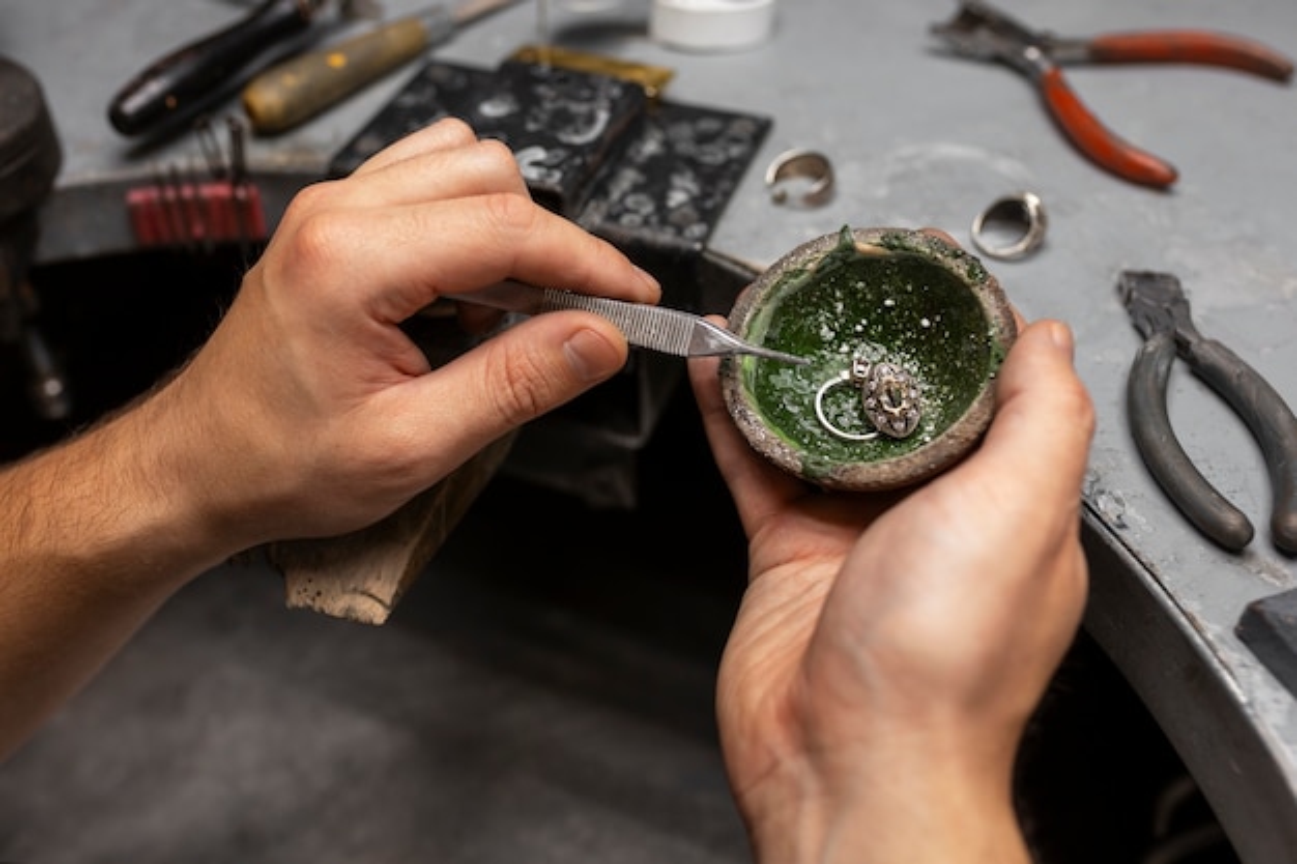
What's the camera's distance to the silver ring on table seen at [1012, 218]?
Answer:
51.8 cm
When you look at this photo, can you tell me which of the two, the stone bowl seen at [875, 328] or the surface at [583, 734], is positioned farther away from the camera that took it?
Answer:
the surface at [583, 734]
How far are the silver ring on table seen at [1012, 218] and the stone bowl seen at [875, 328] from each other?
Answer:
7.8 cm
Range to the silver ring seen at [875, 400]?
Answer:
45.2 cm
